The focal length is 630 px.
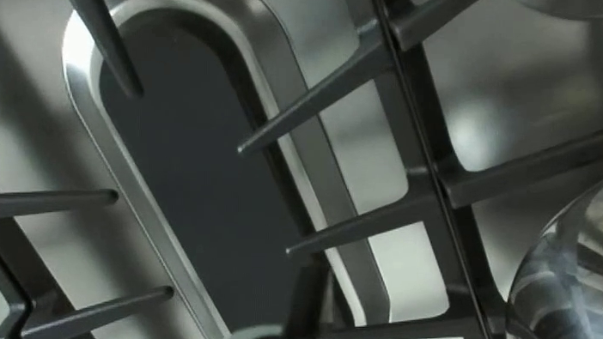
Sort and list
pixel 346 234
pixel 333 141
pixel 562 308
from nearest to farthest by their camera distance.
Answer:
pixel 562 308, pixel 346 234, pixel 333 141

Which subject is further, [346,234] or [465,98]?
[465,98]

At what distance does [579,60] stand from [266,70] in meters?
0.186

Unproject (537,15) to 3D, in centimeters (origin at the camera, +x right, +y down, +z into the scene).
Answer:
(13.5, -8.9, 35.6)

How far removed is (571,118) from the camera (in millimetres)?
377

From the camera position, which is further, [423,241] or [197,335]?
[197,335]

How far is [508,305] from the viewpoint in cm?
28.9

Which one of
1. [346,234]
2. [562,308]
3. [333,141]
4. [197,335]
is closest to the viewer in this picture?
[562,308]

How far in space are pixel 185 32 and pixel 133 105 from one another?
4.5 cm

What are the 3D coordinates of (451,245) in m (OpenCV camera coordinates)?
(0.078, 0.040, 0.321)

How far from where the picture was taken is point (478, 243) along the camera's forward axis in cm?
32.8

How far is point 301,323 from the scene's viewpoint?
126 millimetres

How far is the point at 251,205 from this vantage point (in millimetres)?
336

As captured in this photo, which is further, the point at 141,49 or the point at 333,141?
the point at 333,141

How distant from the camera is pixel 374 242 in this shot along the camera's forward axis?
379mm

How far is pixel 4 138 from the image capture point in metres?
0.378

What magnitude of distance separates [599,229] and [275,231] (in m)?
0.165

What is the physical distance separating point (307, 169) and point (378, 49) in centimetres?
9.9

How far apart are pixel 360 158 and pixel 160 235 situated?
0.399 ft

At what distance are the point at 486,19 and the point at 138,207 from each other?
0.225m

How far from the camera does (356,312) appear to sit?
38.1cm

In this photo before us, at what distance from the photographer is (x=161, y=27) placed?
30.3 centimetres

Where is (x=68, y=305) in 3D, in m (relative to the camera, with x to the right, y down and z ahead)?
(-0.121, 0.072, 0.342)
